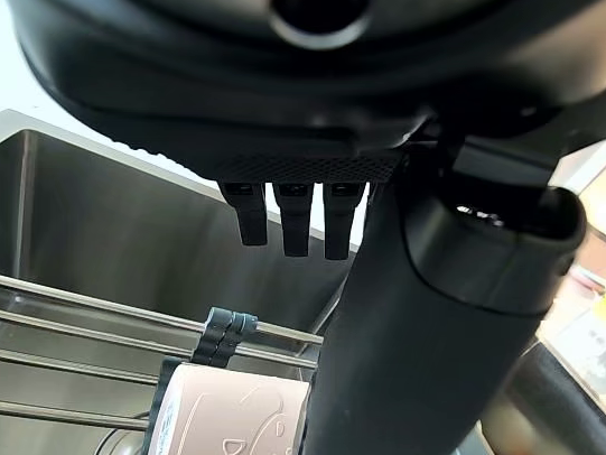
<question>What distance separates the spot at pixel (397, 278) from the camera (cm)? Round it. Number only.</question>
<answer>6</answer>
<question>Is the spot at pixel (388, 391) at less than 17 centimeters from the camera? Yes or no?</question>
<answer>yes</answer>
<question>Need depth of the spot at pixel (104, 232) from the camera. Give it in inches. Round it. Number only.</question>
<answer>15</answer>
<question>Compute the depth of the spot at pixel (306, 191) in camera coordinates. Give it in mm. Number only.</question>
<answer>125</answer>
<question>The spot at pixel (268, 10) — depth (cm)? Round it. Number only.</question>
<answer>4</answer>
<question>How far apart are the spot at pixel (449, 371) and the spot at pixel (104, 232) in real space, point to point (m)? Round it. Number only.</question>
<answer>0.39</answer>
